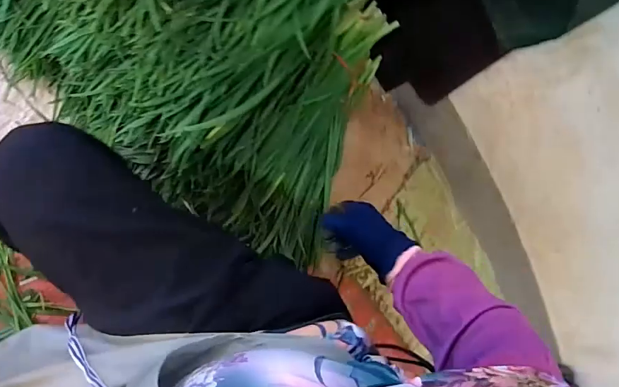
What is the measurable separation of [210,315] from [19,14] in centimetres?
56.6

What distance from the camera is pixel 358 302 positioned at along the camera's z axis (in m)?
0.875

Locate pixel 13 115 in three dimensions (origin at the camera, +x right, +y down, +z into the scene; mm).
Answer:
(-504, -147, 619)

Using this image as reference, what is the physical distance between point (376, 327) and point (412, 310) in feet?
1.469

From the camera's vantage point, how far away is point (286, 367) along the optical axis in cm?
26.9

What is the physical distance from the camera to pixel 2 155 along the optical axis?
11.57 inches

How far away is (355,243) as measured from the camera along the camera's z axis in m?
0.564

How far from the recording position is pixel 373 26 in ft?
2.475

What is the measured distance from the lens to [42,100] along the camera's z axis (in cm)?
63.8

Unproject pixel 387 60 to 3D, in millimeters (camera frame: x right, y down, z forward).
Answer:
(170, -265, 850)

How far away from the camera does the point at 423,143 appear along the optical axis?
96.8 cm

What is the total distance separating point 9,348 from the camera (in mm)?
399

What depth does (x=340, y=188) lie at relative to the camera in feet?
2.987

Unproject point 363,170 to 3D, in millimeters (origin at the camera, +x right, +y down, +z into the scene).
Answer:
(118, -48, 930)
